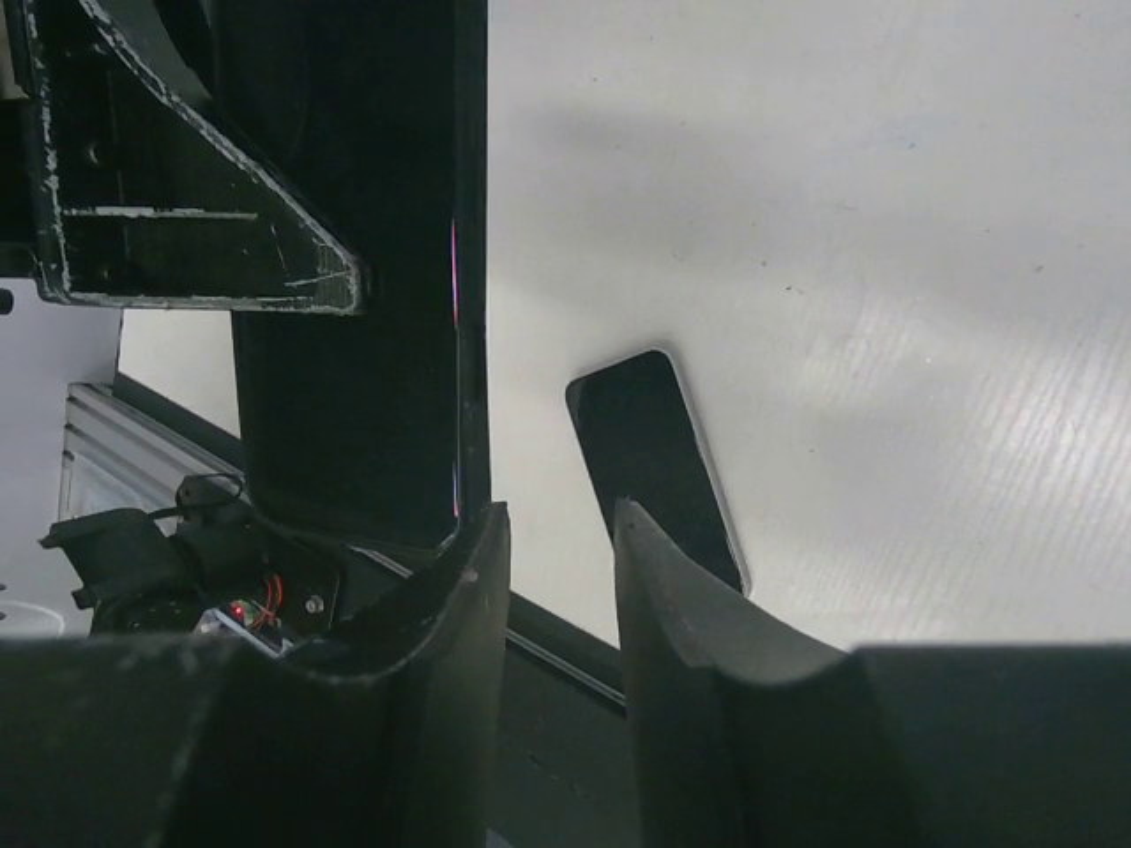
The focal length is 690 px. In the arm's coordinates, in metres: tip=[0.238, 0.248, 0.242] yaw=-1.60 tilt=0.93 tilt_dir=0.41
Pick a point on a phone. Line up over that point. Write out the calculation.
Phone: at (630, 414)
Spot straight below the gripper: (789, 439)
Gap right in the image ≈ -0.084 m
Gap up in the image ≈ 0.011 m
Image right, in the arm's axes = (cos(yaw), sin(yaw)) = (cos(-1.60), sin(-1.60)) = (-0.029, -1.000)
Image up, in the arm's axes = (-sin(yaw), cos(yaw)) = (1.000, -0.029)
Move = gap right · image right + gap up · image up = -0.084 · (-0.029, -1.000) + 0.011 · (1.000, -0.029) = (0.013, 0.084) m
New position = tip + move = (0.238, 0.248) + (0.013, 0.084) = (0.251, 0.332) m
Length of the move = √(0.013² + 0.084²) = 0.085 m
Already lined up (within 0.02 m)? 0.085 ≥ 0.02, so no
